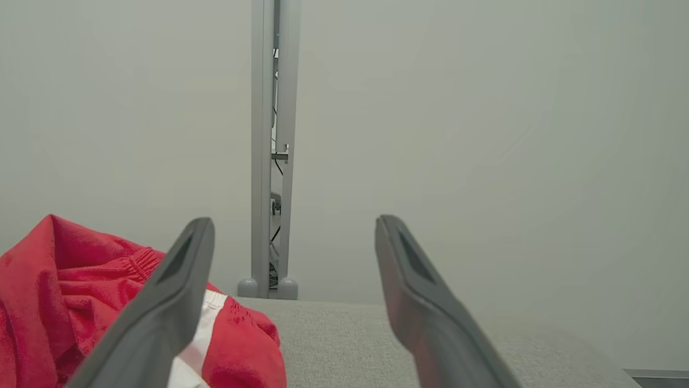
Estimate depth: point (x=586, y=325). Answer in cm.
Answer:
86.0 centimeters.
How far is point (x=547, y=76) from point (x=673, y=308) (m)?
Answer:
0.535 meters.
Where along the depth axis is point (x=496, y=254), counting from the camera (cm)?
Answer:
79.5 centimeters.
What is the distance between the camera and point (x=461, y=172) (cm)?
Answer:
73.7 centimeters.
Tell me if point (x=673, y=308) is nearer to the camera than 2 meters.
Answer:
Yes.
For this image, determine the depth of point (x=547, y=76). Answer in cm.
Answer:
69.8 centimeters.
